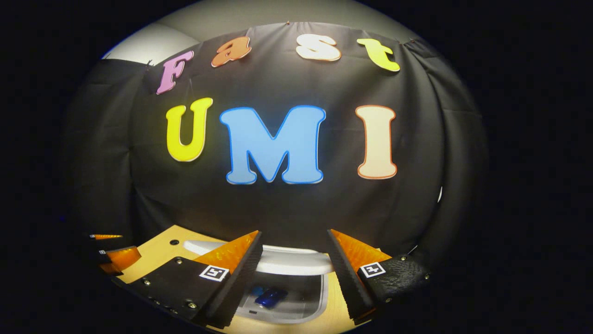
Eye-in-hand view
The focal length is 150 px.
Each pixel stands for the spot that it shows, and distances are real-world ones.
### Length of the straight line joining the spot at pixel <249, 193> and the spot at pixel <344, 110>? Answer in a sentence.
The direct distance between the spot at pixel <249, 193> and the spot at pixel <344, 110> works out to 18 inches.

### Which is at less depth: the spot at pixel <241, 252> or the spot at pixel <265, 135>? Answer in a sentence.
Measured from the camera, the closer of the spot at pixel <241, 252> and the spot at pixel <265, 135> is the spot at pixel <241, 252>.

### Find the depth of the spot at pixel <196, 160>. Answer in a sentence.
The distance between the camera and the spot at pixel <196, 160> comes out to 20 inches.

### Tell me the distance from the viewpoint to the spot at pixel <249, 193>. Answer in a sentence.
The distance between the lens and the spot at pixel <249, 193> is 20 inches.

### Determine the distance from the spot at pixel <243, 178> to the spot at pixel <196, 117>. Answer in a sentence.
The segment joining the spot at pixel <243, 178> and the spot at pixel <196, 117> has a length of 14 inches.

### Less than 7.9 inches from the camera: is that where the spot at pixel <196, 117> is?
No.

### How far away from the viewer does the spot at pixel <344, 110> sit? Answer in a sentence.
The distance between the lens and the spot at pixel <344, 110> is 18 inches.

